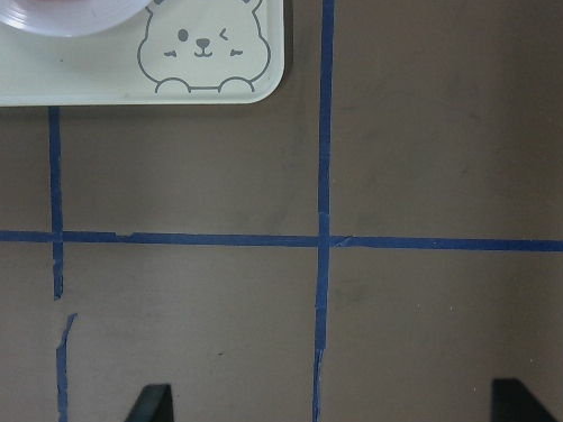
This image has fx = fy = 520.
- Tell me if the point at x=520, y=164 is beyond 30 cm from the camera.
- yes
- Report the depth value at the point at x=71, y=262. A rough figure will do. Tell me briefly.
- Close to 48 cm.
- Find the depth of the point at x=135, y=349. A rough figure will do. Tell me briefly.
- About 49 cm from the camera.
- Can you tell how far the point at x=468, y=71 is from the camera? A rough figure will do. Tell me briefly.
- Its depth is about 45 cm.
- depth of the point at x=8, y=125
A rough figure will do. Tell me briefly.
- About 47 cm.
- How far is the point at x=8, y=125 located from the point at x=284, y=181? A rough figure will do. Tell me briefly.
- Just about 25 cm.
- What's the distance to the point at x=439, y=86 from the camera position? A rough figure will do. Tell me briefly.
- About 45 cm from the camera.
